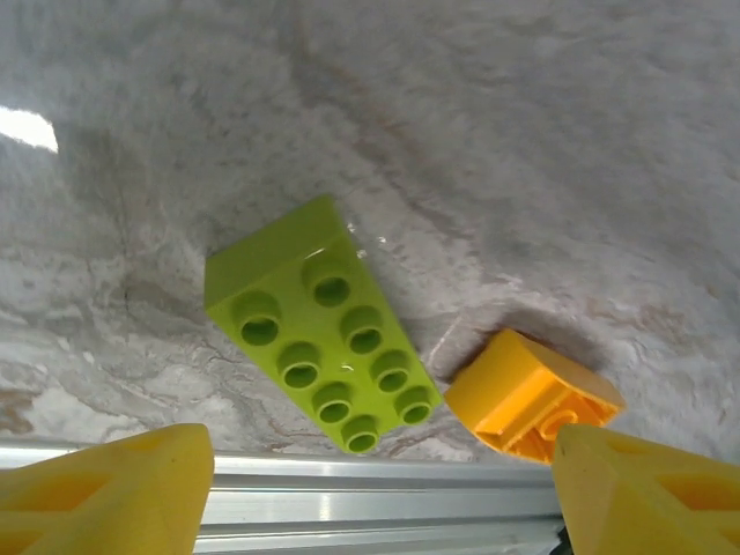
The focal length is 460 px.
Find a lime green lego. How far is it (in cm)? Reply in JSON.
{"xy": [291, 294], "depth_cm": 9.1}
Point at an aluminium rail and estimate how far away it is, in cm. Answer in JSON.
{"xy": [273, 503], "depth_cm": 16.7}
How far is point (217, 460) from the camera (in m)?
0.14
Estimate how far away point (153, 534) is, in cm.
7.1
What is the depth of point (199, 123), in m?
0.09
